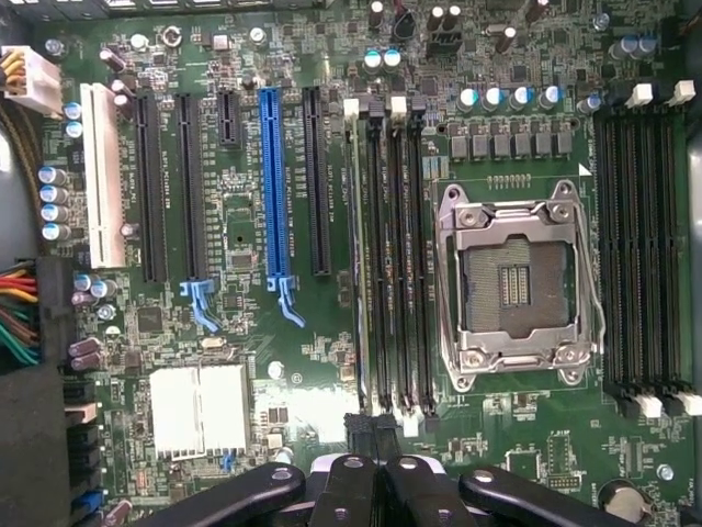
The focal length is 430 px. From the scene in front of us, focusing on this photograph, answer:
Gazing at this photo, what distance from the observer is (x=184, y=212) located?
0.680 feet

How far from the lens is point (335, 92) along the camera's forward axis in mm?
214

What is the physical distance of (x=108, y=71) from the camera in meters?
0.212

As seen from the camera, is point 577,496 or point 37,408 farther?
point 577,496

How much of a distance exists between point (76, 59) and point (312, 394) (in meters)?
0.204

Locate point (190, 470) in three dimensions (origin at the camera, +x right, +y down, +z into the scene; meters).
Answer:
(-0.081, 0.102, 0.217)

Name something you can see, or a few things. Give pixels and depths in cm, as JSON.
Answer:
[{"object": "CPU socket", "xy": [514, 284], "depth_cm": 21.4}, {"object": "motherboard", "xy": [274, 362], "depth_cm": 21.6}]

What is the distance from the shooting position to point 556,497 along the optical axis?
8.5 cm

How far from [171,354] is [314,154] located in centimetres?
12.2

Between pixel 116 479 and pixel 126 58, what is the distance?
0.211 m

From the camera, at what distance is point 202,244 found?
212mm

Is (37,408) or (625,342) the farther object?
(625,342)

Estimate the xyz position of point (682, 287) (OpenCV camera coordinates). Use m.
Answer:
(0.170, 0.009, 0.218)

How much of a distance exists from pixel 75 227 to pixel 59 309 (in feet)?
0.136

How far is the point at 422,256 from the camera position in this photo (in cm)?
21.4

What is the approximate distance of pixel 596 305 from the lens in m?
0.210

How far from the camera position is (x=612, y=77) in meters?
0.215
